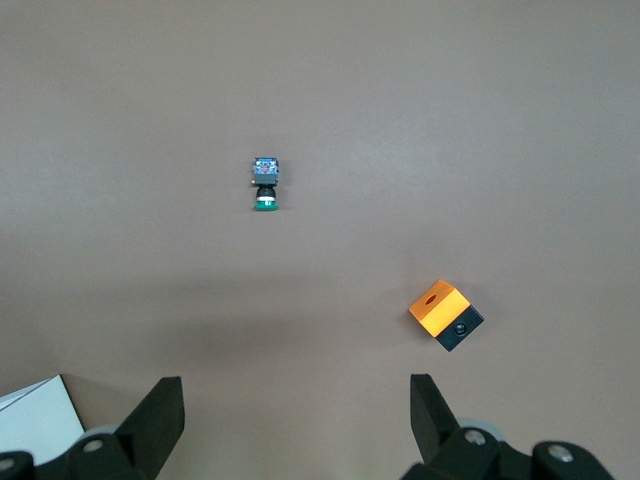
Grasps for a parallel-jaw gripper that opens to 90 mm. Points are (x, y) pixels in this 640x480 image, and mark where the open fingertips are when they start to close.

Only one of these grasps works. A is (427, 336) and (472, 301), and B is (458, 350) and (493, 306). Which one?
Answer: A

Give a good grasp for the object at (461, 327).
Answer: [[424, 335], [467, 295]]

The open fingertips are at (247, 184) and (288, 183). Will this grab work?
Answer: Yes

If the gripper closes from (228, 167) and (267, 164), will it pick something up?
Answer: No

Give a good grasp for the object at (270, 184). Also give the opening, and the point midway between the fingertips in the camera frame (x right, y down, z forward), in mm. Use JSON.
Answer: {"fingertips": [[250, 184], [285, 185]], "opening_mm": 56, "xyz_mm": [-86, -89, 610]}

